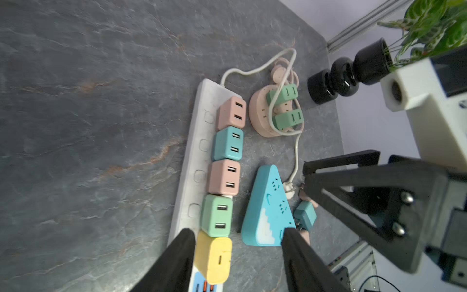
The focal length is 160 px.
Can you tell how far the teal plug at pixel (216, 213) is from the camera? 7 in
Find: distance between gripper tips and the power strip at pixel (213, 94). 8 in
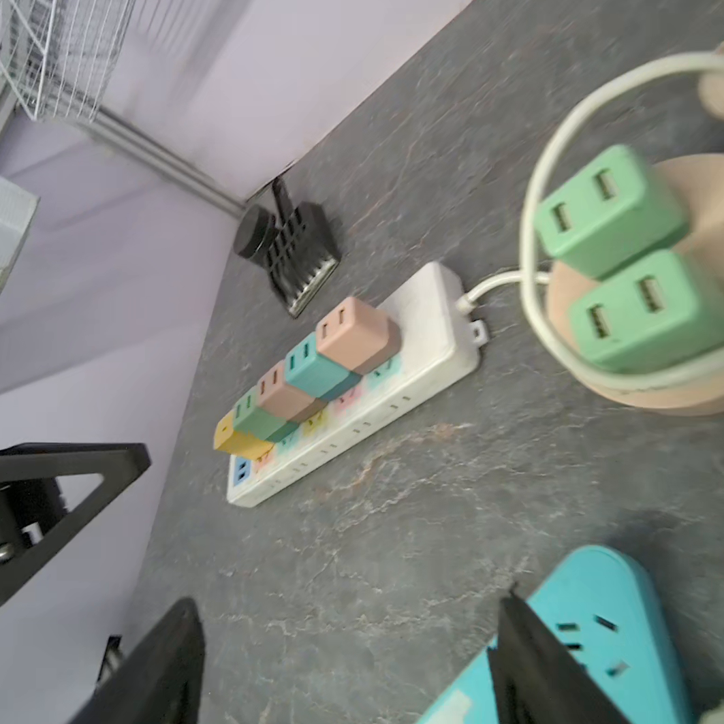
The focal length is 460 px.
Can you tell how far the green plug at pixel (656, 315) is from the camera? 6 in
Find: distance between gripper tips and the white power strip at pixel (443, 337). 8 in
